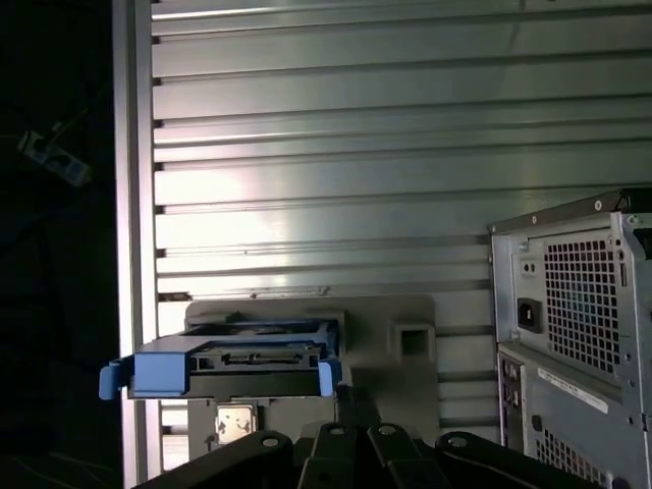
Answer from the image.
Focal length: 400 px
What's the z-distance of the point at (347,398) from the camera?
approx. 14.6 centimeters
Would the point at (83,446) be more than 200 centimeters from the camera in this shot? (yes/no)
no
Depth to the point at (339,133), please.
approx. 36.4 centimeters
